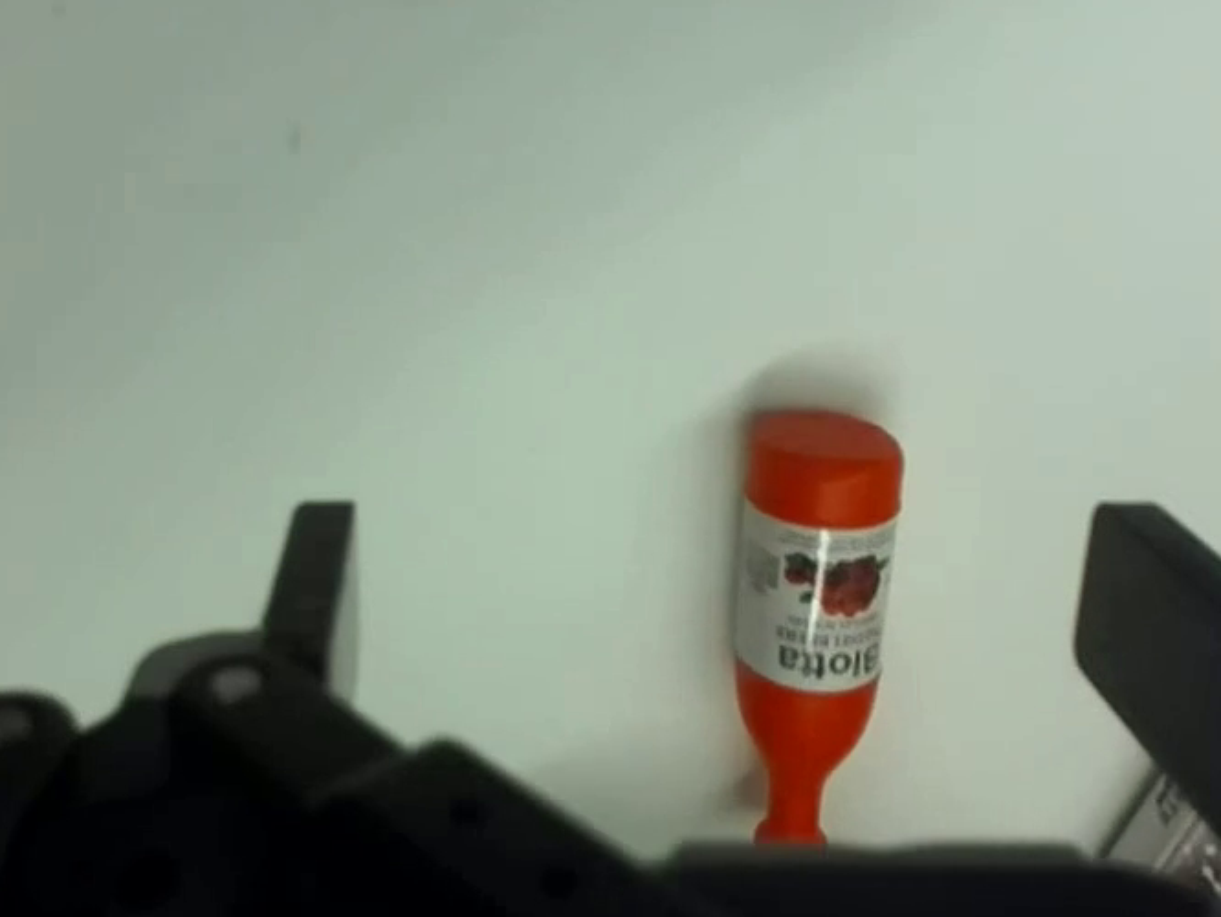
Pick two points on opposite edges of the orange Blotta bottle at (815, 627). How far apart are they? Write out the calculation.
Real size ~ 3.4 cm
Opposite edges: (732, 621), (882, 632)
Apparent size = sqrt((882 - 732)**2 + (632 - 621)**2) = 150 px
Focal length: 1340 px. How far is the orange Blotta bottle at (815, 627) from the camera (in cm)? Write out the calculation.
Distance = focal length * real size / apparent size = 1340 * 3.4 / 150 = 30.4 cm
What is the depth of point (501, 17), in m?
0.290
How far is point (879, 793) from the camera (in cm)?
34.5
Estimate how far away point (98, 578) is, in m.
0.350
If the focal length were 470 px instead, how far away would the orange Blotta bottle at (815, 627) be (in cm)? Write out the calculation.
Distance = focal length * real size / apparent size = 470 * 3.4 / 150 = 10.7 cm
